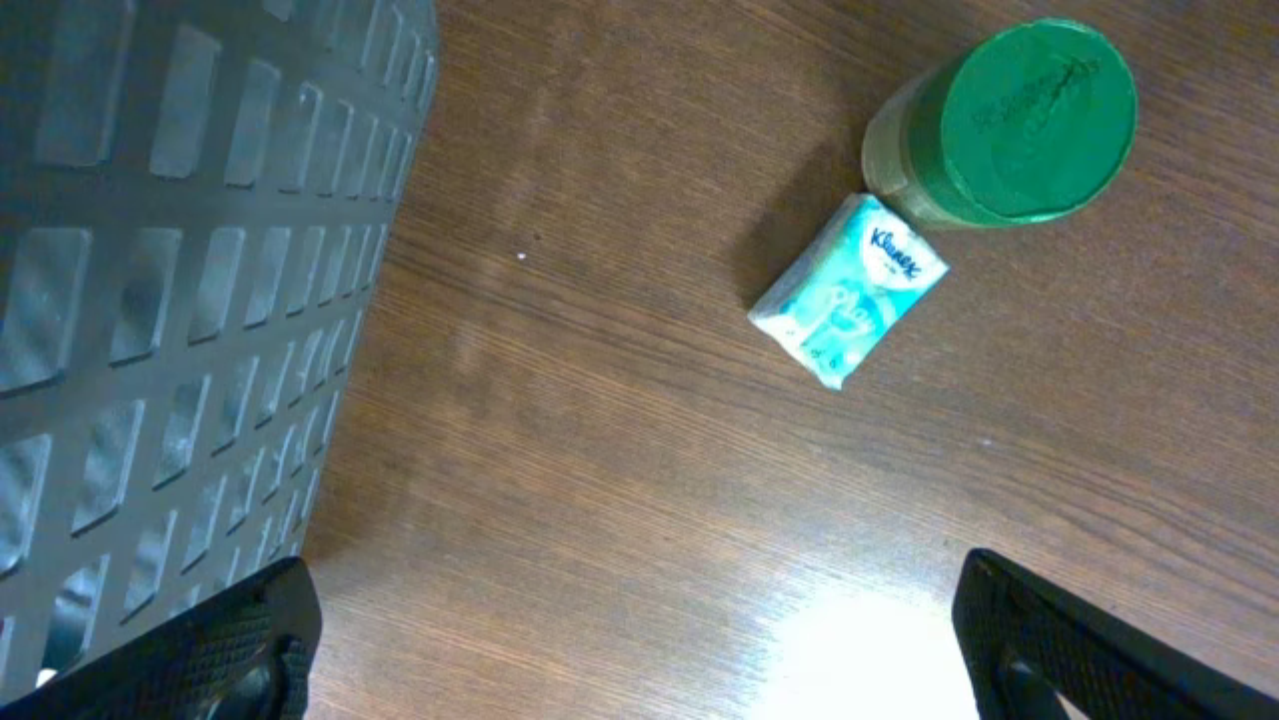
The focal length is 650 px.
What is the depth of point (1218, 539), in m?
0.33
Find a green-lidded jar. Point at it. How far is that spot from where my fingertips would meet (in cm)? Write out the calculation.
Where the fingertips would meet: at (633, 590), depth: about 9.5 cm
Green-lidded jar: at (996, 147), depth: about 21.6 cm
Ahead = object depth - fingertip depth = 21.6 - 9.5 = 12.1 cm
Right of the fingertips: about 12.1 cm
Down from the fingertips: about -10.6 cm
Total distance = sqrt(ahead^2 + right^2 + down^2) = sqrt(12.1^2 + 12.1^2 + (-10.6)^2) = 20.1 cm
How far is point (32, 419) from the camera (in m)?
0.11
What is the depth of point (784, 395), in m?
0.32
